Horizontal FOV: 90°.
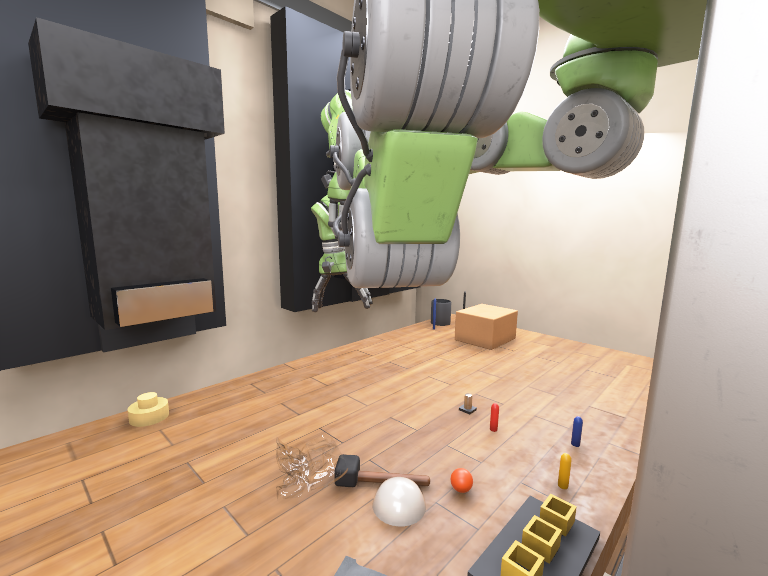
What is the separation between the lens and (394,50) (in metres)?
0.23

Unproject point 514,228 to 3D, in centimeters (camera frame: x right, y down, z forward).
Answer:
(85.3, -38.9, 249.7)

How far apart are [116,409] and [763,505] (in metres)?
2.08

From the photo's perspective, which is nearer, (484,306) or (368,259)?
(368,259)

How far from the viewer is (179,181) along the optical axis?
1.37 meters

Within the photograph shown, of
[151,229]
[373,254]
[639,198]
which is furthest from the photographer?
[639,198]

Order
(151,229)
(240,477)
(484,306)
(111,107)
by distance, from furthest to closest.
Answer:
(484,306)
(151,229)
(111,107)
(240,477)

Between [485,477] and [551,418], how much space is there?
1.113ft

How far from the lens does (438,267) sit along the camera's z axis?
0.36 metres

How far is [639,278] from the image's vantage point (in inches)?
80.76

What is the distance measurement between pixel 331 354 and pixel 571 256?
1608 mm

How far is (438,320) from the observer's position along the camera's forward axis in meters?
1.88

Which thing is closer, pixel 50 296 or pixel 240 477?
pixel 240 477

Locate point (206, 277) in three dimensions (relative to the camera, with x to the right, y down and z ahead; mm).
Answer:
(-692, -41, 1489)

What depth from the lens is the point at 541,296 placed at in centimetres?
243.0

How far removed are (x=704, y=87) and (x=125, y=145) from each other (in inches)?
58.53

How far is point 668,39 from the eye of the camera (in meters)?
0.46

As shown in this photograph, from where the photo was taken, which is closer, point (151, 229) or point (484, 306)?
point (151, 229)

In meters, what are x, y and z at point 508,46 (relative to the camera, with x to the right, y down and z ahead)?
(0.079, -0.152, 0.241)

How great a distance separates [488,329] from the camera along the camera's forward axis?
1.54 metres

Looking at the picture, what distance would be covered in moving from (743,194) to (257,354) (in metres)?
2.19

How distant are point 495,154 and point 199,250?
1219 mm

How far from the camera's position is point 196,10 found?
1548 millimetres
